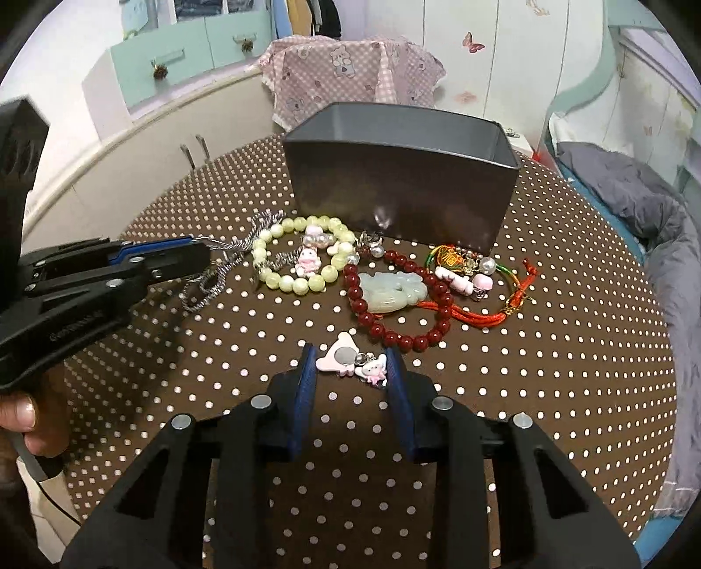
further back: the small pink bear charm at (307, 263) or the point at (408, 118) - the point at (408, 118)
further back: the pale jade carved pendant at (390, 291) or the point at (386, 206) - the point at (386, 206)
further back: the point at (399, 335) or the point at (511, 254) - the point at (511, 254)
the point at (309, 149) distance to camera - 142 millimetres
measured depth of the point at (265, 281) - 156 millimetres
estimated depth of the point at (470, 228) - 150 millimetres
